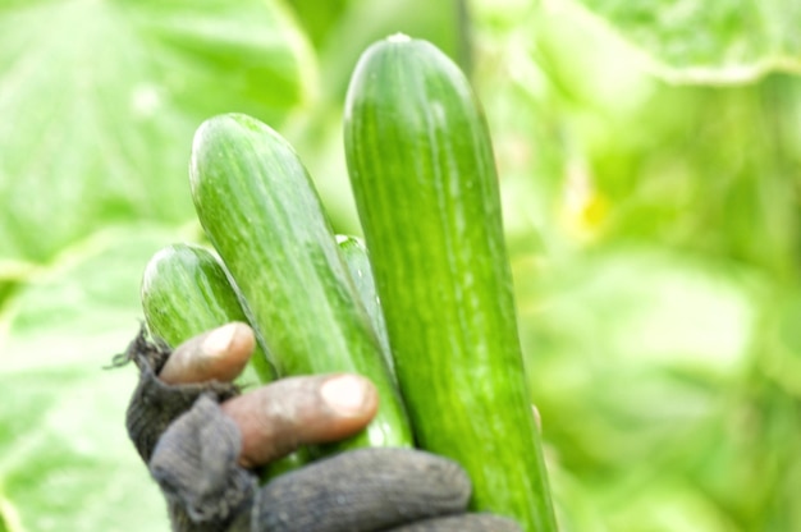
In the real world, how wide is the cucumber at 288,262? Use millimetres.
30 mm
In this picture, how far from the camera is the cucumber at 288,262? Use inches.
21.0 in
